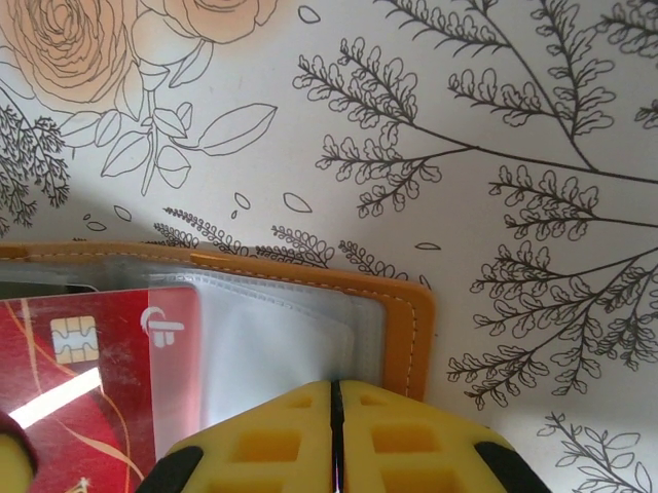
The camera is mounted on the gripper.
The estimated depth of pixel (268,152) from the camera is 8.6 cm.
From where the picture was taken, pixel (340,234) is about 8.7 cm away.
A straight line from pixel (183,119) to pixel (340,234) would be 4.4 cm long.
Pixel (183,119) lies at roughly 9.0 cm from the camera.
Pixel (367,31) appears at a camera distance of 7.4 cm.
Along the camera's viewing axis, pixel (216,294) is 9.6 cm out.
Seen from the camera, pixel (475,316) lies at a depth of 8.4 cm.
